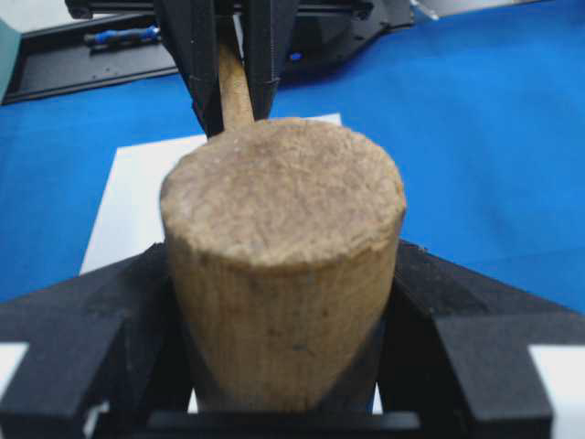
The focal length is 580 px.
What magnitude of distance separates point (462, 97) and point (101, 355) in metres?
0.511

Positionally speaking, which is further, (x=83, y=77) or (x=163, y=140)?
(x=83, y=77)

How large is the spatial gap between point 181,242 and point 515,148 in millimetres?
443

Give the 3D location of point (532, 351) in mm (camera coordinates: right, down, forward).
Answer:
(40, 21, 92)

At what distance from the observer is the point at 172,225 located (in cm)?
10.5

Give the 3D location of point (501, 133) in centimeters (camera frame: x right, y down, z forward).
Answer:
(18.8, -7.1, 50.1)

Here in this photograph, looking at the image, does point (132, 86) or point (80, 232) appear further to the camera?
point (132, 86)

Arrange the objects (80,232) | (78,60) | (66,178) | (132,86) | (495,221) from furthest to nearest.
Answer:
(78,60)
(132,86)
(66,178)
(80,232)
(495,221)

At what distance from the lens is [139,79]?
67.5 cm

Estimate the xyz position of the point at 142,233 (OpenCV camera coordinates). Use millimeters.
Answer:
(-117, 15, 485)

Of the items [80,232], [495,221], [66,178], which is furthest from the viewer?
[66,178]

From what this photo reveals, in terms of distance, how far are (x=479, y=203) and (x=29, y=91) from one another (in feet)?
1.762

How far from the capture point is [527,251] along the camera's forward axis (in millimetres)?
410

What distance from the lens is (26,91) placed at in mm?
705

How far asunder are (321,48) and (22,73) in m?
0.397

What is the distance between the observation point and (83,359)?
0.313 feet

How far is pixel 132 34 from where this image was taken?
2.487 ft

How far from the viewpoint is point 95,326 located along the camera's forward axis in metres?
0.102

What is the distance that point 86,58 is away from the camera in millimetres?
746

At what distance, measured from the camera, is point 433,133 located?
51.8cm

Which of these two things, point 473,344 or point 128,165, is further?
point 128,165

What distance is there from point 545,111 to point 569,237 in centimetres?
15.0

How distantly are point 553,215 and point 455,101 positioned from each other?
161 mm
